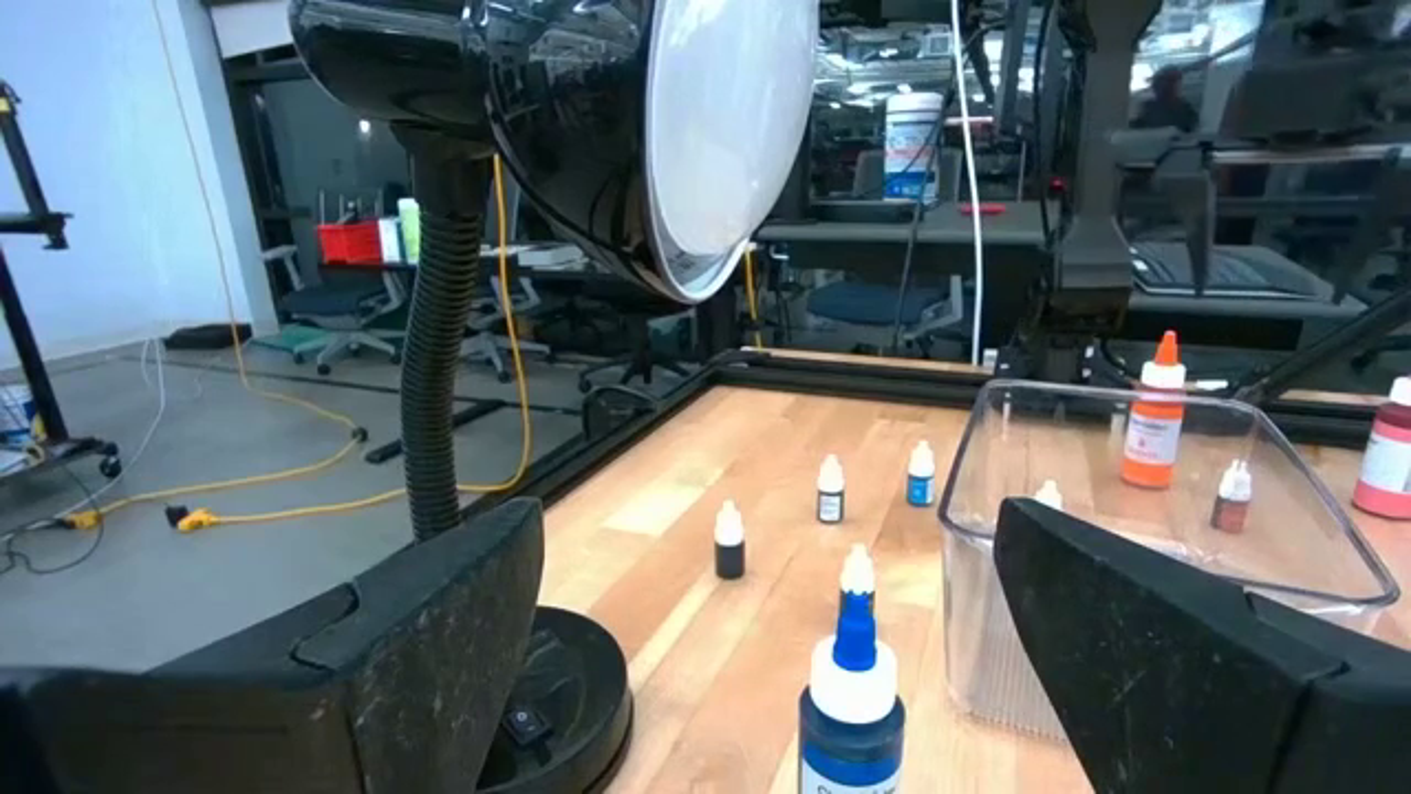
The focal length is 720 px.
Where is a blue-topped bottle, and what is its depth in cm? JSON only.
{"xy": [849, 704], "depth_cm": 21.5}
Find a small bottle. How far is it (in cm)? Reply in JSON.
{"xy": [1154, 426], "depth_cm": 44.7}
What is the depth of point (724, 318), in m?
1.742
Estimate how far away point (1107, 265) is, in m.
0.608
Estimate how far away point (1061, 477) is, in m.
0.486
